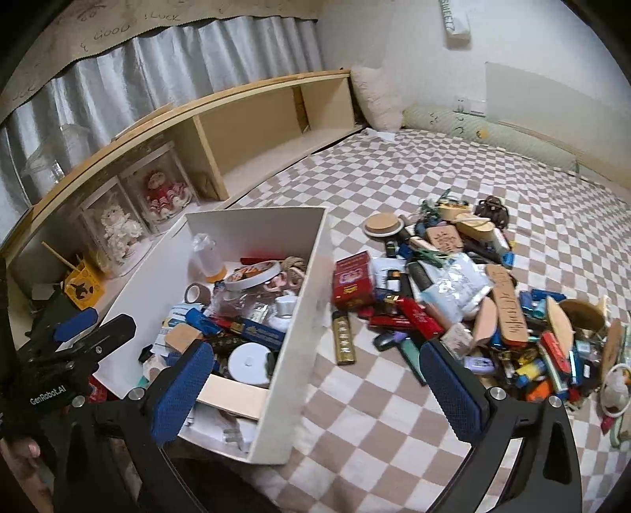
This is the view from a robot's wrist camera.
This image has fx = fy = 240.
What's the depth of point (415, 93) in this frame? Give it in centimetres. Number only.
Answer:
91.2
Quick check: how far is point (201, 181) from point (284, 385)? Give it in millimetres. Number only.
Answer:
594
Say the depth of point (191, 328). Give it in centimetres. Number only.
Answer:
29.5
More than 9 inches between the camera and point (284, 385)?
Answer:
No
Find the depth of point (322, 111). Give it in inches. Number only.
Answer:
37.5
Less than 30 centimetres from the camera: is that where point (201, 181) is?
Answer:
No
